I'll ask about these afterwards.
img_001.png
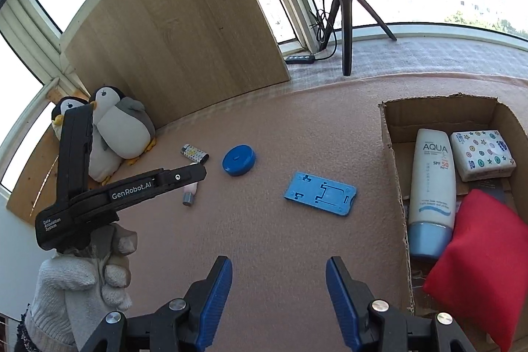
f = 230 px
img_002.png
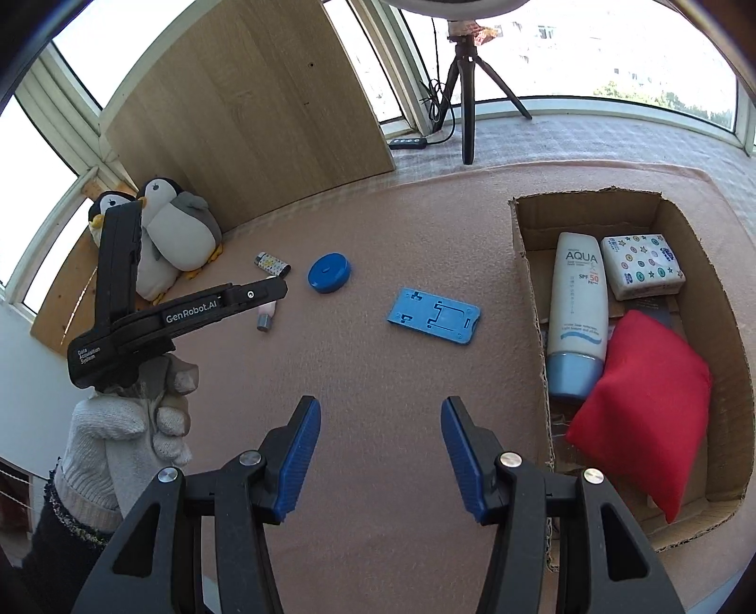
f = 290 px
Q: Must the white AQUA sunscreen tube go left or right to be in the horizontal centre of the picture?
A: left
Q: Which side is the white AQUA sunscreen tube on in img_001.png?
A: right
